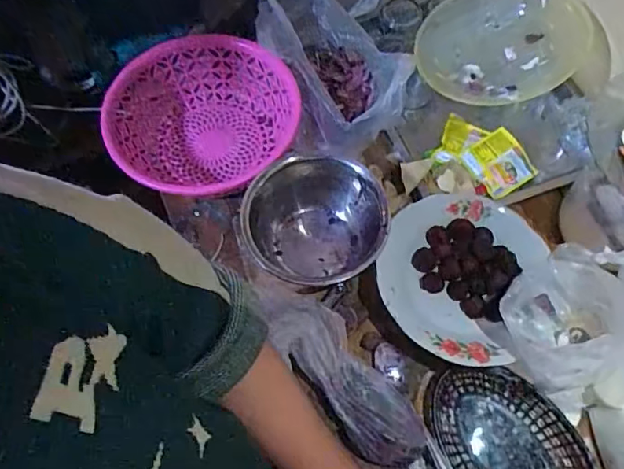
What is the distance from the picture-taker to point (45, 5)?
1483mm

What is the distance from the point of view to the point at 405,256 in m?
0.630

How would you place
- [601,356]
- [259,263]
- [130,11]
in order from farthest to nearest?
[130,11] > [259,263] > [601,356]

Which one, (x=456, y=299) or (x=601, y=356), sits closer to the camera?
(x=601, y=356)

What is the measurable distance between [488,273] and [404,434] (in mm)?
209

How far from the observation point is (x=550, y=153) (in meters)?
0.794

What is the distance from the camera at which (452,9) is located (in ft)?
2.522

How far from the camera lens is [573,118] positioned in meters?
0.698

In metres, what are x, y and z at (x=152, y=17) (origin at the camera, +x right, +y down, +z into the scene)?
(-0.417, -0.567, 1.379)

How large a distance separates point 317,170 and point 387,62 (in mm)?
205

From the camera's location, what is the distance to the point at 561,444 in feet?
1.936

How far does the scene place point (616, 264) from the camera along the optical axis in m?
0.565

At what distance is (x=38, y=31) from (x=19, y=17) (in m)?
0.061

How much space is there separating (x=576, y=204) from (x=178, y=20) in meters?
1.059

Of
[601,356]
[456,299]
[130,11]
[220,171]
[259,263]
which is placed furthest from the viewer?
[130,11]

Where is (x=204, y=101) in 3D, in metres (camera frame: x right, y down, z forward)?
(-0.170, -0.210, 0.836)

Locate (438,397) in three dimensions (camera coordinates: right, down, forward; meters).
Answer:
(0.150, 0.193, 0.623)

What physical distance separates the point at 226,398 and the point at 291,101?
47.2cm

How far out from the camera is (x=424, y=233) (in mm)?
654

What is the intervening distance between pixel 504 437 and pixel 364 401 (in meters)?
0.178

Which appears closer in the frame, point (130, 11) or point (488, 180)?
point (488, 180)

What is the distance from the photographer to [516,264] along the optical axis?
2.000ft

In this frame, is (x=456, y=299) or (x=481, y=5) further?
(x=481, y=5)
